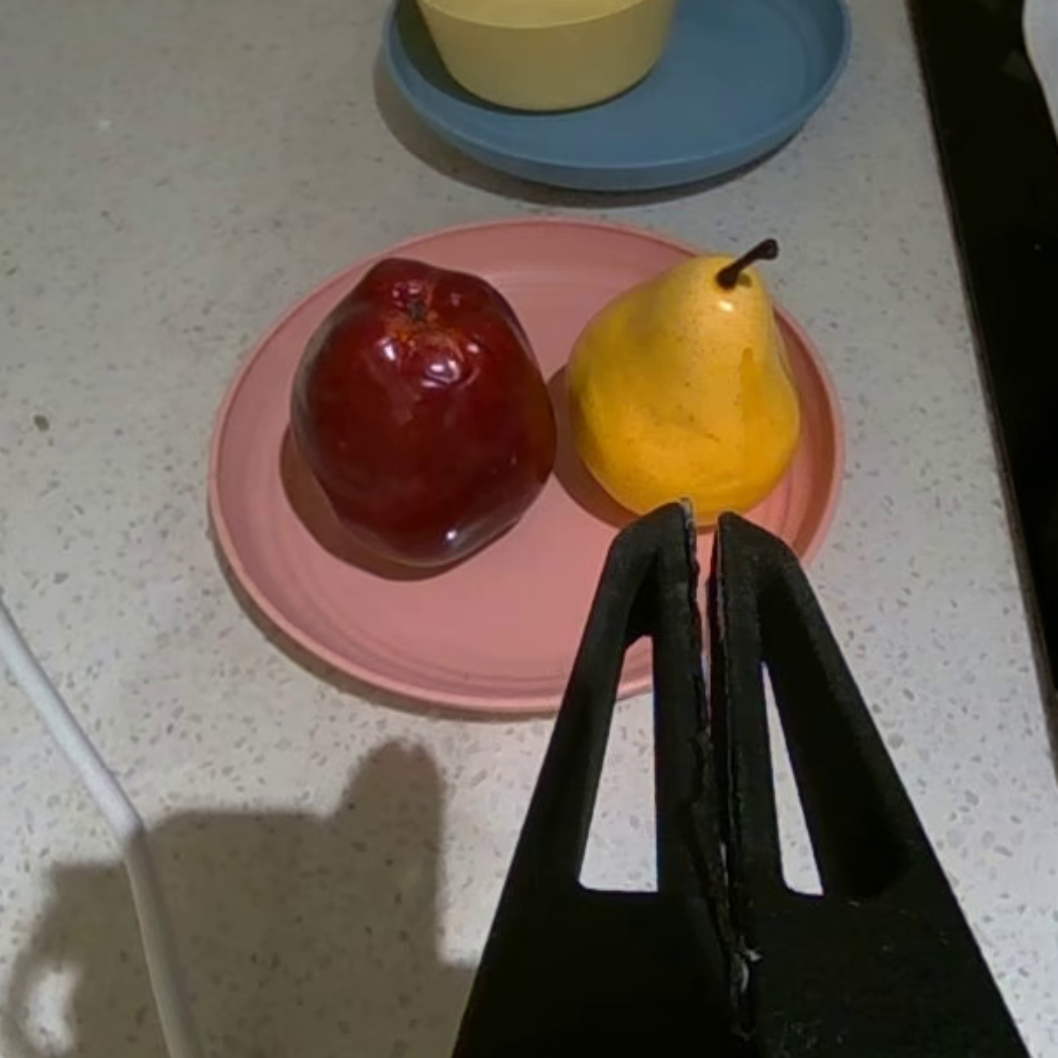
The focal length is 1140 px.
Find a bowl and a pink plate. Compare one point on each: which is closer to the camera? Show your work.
Bowl: pixel (578, 51), depth ≈ 46.9 cm
Pink plate: pixel (461, 636), depth ≈ 35.2 cm
Compare the depths: 35.2 < 46.9
Closer to the camera: pink plate
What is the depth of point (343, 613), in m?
0.35
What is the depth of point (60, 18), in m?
0.55
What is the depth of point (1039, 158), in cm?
48.3
